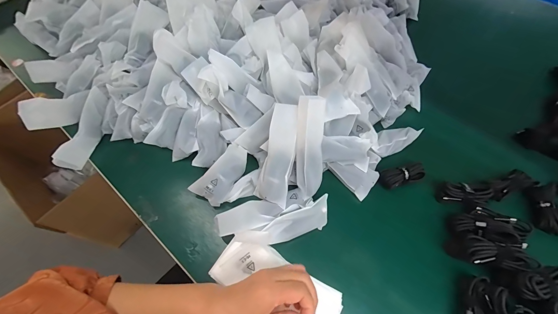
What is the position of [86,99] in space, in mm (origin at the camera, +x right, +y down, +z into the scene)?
(-350, -106, 476)

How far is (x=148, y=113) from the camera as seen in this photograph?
0.46 m

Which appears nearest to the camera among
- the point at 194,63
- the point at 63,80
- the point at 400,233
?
the point at 400,233

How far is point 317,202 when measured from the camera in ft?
1.30

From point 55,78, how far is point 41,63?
3.5cm

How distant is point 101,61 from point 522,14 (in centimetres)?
95.4

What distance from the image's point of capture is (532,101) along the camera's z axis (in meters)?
0.54

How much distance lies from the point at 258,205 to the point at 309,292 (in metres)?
0.14

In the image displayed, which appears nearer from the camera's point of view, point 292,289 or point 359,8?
point 292,289

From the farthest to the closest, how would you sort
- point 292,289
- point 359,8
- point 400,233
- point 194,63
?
point 359,8
point 194,63
point 400,233
point 292,289

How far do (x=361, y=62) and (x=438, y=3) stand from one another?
38.6cm

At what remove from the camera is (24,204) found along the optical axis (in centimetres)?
101.2

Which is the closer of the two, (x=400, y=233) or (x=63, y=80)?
(x=400, y=233)

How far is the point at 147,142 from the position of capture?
46.6 centimetres

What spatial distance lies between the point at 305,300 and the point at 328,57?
373 millimetres

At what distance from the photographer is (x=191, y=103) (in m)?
0.48

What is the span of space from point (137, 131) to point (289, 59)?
30.2 cm

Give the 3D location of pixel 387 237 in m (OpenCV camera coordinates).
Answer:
(0.174, 0.130, 0.419)

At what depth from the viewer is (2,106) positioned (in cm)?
88.6

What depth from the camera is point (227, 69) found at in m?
0.44

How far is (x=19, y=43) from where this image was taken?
1.854 feet

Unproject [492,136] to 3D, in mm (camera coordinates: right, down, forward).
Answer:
(406, -40, 496)

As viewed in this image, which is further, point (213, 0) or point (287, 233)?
point (213, 0)
